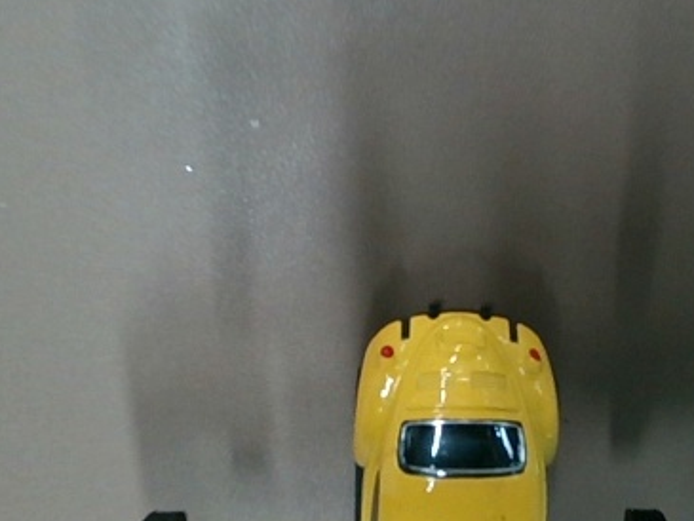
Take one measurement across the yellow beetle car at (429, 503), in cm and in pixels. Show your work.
True size ≈ 3.8 cm
Edges: (355, 501), (546, 507)
Size in pixels = √((546 - 355)² + (507 - 501)²) = 191 px
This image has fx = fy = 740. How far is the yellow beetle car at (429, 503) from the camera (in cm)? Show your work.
Distance = focal length × true size / size in pixels = 740 × 3.8 / 191 = 14.7 cm
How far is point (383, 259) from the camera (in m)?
0.166
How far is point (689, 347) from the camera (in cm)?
17.7
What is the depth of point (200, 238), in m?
0.162
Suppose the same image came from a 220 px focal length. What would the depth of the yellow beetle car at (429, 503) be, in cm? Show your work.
Distance = focal length × true size / size in pixels = 220 × 3.8 / 191 = 4.4 cm
